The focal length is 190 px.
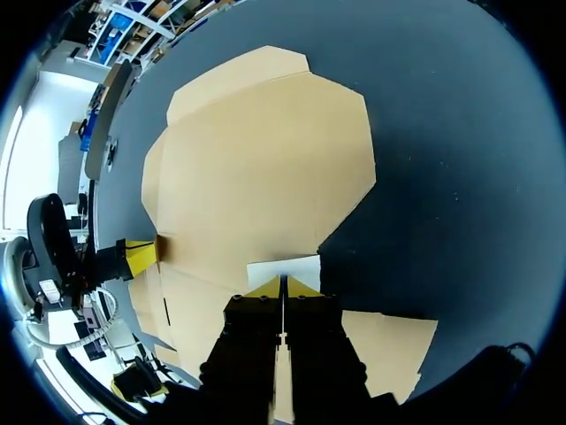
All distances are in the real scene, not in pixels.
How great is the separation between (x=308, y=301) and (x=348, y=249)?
4.5 cm

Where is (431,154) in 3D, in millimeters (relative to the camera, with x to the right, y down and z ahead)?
(93, -37, 87)

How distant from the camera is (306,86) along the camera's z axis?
0.118 meters

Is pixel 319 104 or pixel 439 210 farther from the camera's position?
pixel 319 104

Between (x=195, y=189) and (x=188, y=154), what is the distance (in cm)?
4.0

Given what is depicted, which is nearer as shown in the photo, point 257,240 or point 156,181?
point 257,240

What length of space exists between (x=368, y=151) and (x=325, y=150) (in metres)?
0.027

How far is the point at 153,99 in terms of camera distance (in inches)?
9.26

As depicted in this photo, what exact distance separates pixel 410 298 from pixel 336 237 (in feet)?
0.216

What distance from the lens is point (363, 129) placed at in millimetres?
100

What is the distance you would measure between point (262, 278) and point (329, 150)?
9.3cm

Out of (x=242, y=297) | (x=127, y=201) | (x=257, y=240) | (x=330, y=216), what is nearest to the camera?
(x=242, y=297)

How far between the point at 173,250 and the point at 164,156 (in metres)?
0.113

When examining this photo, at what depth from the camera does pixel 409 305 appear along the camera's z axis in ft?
0.293

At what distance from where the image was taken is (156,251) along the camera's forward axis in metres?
0.180

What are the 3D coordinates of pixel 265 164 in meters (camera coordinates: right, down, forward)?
(-0.014, -0.034, 0.130)

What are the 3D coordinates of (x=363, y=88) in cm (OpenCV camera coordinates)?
(5.6, -9.0, 10.4)

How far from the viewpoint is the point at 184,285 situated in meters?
0.168

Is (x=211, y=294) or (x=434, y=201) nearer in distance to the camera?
(x=434, y=201)

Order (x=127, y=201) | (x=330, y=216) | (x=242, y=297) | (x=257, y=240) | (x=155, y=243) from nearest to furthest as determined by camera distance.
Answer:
(x=242, y=297), (x=330, y=216), (x=257, y=240), (x=155, y=243), (x=127, y=201)

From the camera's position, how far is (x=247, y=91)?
5.56 inches

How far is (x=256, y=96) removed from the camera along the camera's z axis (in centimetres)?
13.7

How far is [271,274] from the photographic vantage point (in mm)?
116
